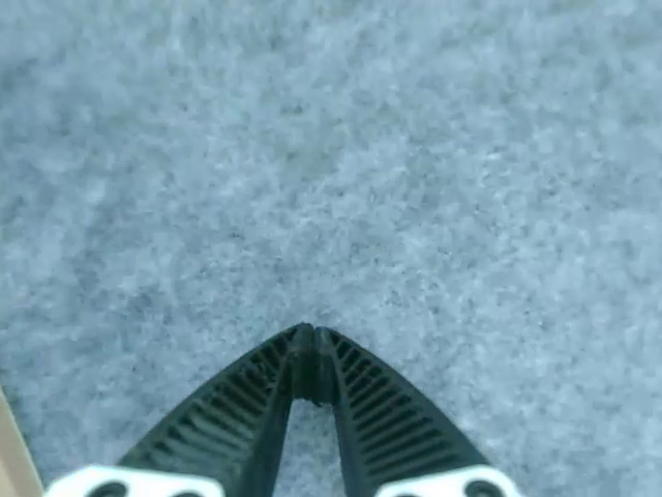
What's the camera depth reading for the spot at pixel (229, 69)? Give it in cm. Roughly is fine. Digits only.
12
What's the camera depth reading for the spot at pixel (153, 106)? Give it in cm. Roughly is fine. Digits only.
12
What's the camera depth reading for the spot at pixel (527, 26)? Give it in cm. Roughly is fine. Digits only.
11
